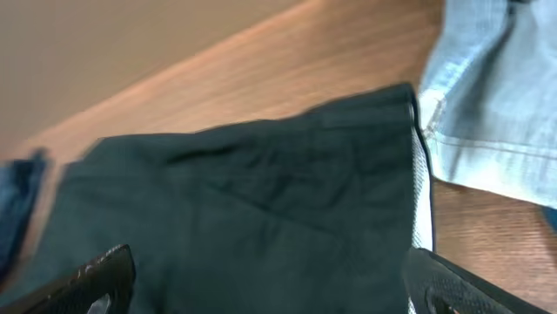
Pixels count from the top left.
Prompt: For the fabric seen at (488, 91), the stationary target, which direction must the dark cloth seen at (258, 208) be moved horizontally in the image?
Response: Right.

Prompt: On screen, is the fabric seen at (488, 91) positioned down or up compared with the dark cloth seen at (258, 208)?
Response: Up.

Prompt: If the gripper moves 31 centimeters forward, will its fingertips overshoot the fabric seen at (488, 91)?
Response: Yes.

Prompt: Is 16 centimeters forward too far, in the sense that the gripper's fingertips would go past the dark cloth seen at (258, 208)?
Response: Yes.

